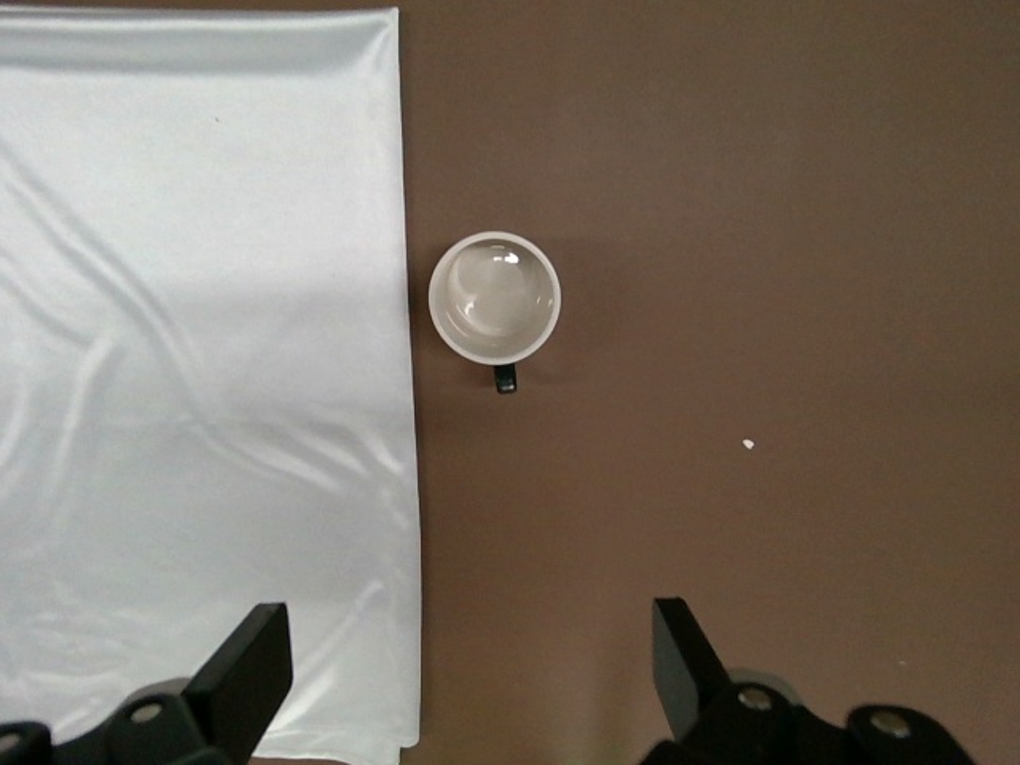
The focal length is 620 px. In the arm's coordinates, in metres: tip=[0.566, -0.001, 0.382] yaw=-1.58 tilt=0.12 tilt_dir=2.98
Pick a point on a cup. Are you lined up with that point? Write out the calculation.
Cup: at (494, 287)
Going straight down, the gripper lands at: (502, 362)
Error right in the picture ~ -0.007 m
Error up in the picture ~ 0.054 m
Picture right, in the arm's axes = (cos(yaw), sin(yaw)) = (cos(-1.58), sin(-1.58)) = (-0.009, -1.000)
Picture up, in the arm's axes = (-sin(yaw), cos(yaw)) = (1.000, -0.009)
Move = error right * picture right + error up * picture up = -0.007 * (-0.009, -1.000) + 0.054 * (1.000, -0.009) = (0.054, 0.007) m
New position = tip + move = (0.566, -0.001) + (0.054, 0.007) = (0.620, 0.006) m
Distance to move = sqrt(0.054**2 + 0.007**2) = 0.054 m
Lined up (within 0.02 m)? 0.054 >= 0.02, so no
